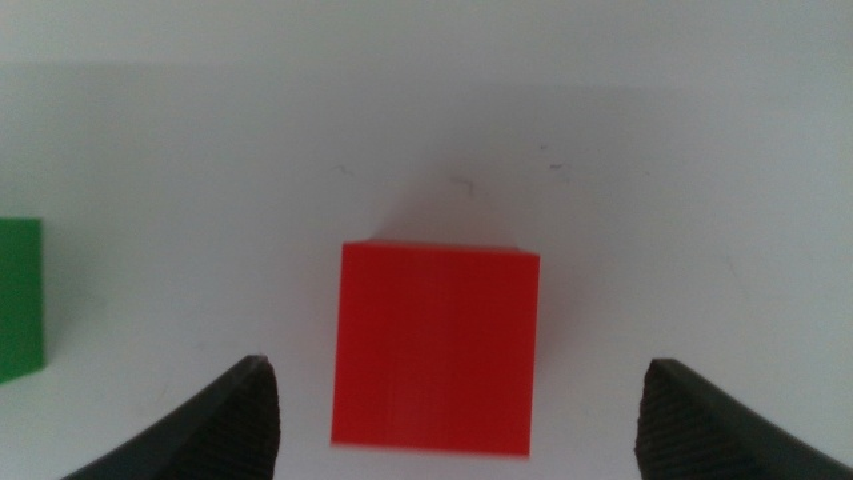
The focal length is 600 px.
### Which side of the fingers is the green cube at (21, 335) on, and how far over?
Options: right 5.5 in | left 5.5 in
left 5.5 in

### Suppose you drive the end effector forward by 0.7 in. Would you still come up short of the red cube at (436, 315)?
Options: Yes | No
Yes

